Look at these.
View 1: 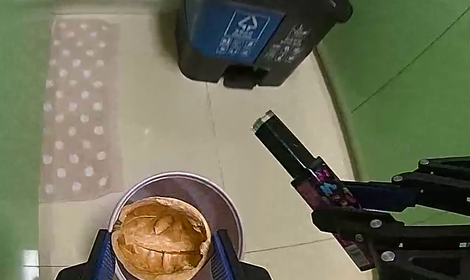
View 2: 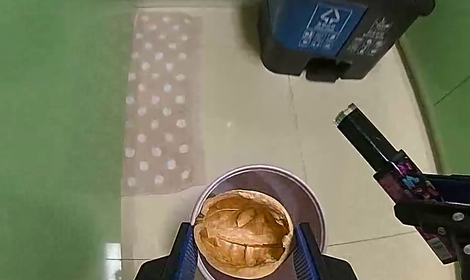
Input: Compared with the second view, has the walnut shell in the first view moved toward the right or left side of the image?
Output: left
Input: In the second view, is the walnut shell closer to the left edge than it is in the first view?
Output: no
